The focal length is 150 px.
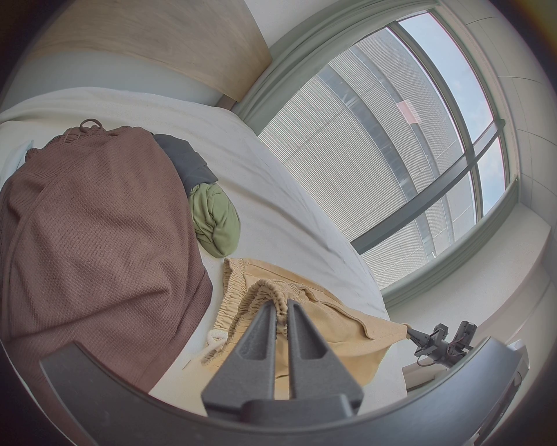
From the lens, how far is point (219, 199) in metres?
0.24

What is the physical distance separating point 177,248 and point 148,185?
3.31 inches

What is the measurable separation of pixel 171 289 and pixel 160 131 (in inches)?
13.62

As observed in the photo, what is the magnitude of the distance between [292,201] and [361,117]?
0.94 m

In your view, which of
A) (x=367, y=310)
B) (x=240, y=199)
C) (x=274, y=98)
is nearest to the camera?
(x=240, y=199)

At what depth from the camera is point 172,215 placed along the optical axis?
167mm

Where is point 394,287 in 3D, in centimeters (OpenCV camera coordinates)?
(130.2, 71.7, 135.7)

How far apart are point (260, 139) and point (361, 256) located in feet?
4.62

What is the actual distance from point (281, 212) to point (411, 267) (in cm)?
182.4

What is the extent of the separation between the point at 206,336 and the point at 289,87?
121.5 cm

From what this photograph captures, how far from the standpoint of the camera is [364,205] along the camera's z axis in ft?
4.07

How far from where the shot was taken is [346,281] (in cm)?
60.5

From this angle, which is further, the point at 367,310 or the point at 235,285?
the point at 367,310

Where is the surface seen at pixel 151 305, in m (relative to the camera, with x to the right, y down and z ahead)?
(-0.121, 0.078, 0.104)

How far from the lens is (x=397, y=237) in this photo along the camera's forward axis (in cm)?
123.1

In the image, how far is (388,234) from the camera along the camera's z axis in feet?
3.92

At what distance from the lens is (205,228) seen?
216 millimetres

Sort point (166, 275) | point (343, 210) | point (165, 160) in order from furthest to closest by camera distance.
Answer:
point (343, 210), point (165, 160), point (166, 275)

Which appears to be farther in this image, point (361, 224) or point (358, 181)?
point (361, 224)

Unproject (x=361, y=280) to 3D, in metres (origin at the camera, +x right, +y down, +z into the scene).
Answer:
(0.524, 0.356, 0.838)

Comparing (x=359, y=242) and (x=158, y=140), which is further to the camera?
(x=359, y=242)

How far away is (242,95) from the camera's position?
2.681ft

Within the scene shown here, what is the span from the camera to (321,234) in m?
0.71
